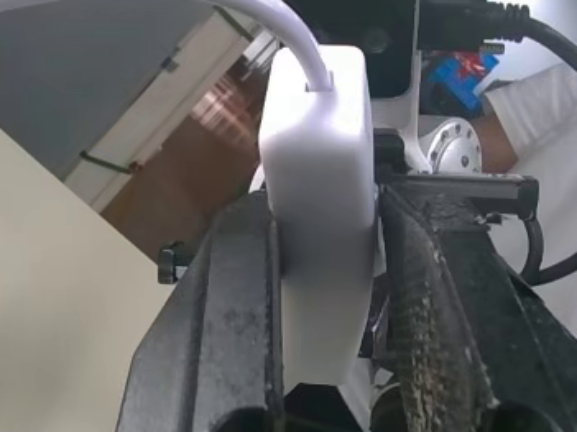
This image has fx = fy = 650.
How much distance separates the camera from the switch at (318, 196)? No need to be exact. 4 in
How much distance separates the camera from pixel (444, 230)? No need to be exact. 3 in
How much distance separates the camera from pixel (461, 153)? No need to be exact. 12 in
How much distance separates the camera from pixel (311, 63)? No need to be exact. 3 in
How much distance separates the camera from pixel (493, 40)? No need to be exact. 8 in
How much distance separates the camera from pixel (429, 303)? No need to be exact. 3 in
